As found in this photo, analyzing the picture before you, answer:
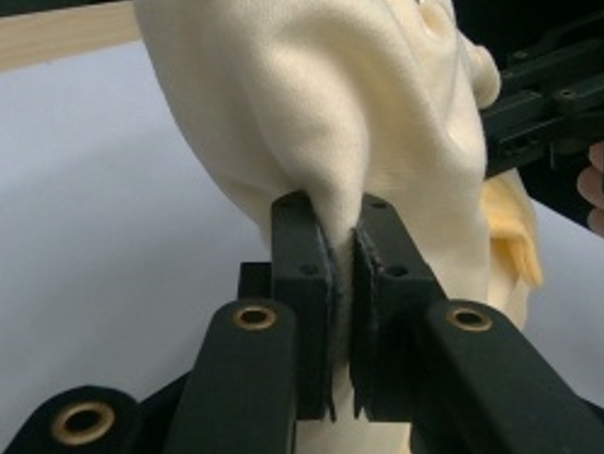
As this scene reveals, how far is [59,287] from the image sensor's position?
0.699 feet

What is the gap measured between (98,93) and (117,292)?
16.1 cm

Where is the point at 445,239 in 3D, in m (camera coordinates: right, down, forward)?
(0.034, 0.003, 0.127)

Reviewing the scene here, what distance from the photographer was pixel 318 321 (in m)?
0.078

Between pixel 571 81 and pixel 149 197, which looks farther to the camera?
pixel 149 197

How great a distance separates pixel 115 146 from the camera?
0.291 metres

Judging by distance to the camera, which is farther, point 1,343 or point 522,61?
point 522,61

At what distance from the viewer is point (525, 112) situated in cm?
17.7

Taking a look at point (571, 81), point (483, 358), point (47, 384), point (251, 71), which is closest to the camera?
point (483, 358)

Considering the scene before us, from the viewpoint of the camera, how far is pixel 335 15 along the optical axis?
0.285 feet

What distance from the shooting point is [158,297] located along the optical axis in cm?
22.8

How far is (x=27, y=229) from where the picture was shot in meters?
0.229

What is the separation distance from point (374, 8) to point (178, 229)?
19.2 cm

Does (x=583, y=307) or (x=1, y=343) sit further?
(x=583, y=307)

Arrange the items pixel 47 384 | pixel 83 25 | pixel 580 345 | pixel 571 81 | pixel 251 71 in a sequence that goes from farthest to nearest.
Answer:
pixel 83 25
pixel 580 345
pixel 571 81
pixel 47 384
pixel 251 71

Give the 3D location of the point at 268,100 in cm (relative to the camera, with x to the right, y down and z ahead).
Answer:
(-0.6, -2.1, 8.8)

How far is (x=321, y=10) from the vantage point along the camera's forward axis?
0.086m

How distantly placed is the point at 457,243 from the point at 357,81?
5.4 centimetres

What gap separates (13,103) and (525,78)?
264 mm

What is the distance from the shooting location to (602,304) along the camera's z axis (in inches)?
13.65

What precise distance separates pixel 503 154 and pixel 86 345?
0.166m

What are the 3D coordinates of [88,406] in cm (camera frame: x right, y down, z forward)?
(-2.3, 2.0, 5.7)
